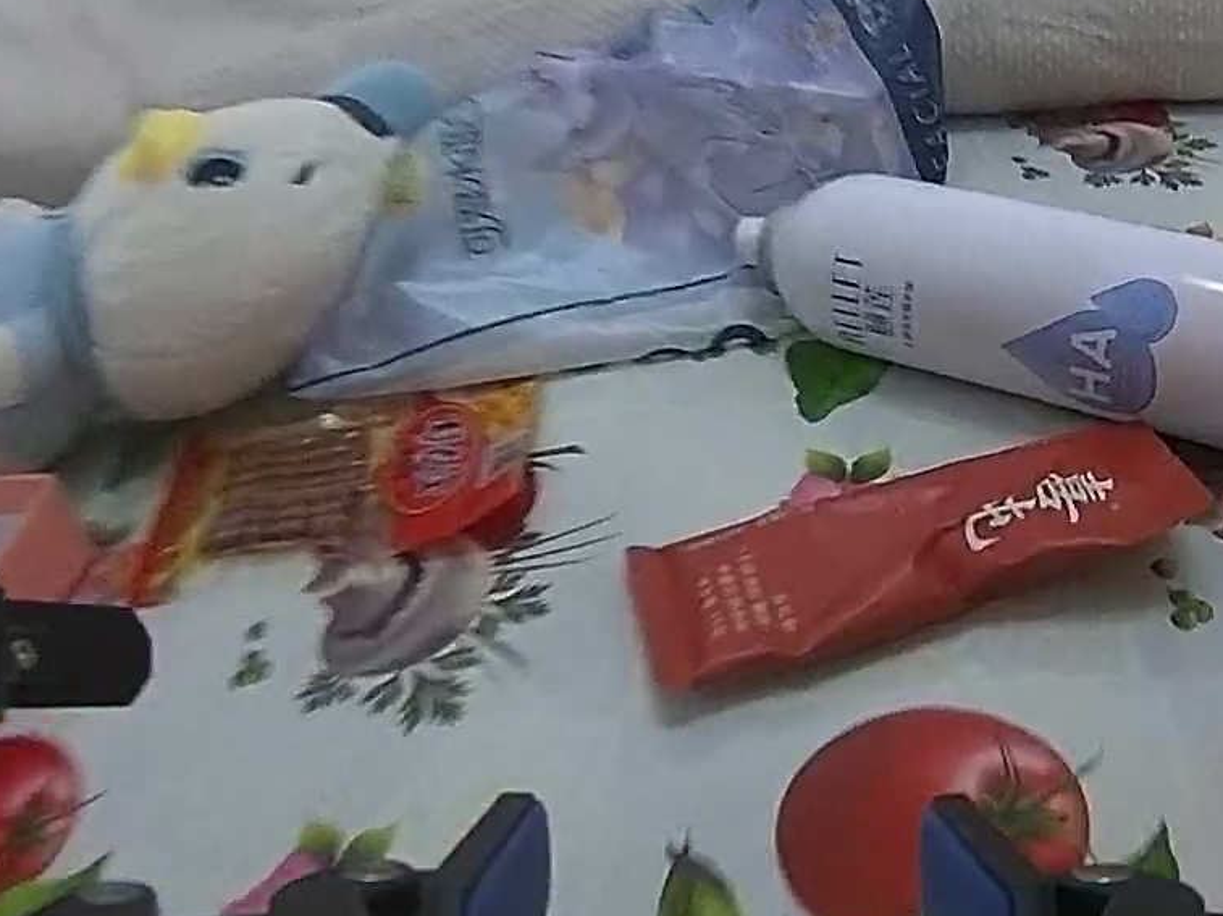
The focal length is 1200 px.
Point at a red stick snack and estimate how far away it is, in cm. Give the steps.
Location: (871, 566)
Opposite edges: (642, 627), (1194, 476)
Apparent span = √((1194 − 642)² + (627 − 476)²) = 572 px
Actual span ≈ 14.9 cm
Depth = focal length × actual span ÷ apparent span = 1200 × 14.9 ÷ 572 = 31.3 cm
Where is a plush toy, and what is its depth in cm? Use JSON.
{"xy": [180, 281], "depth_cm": 36.7}
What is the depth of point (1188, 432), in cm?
32.6
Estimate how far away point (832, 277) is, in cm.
36.7
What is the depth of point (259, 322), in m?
0.381
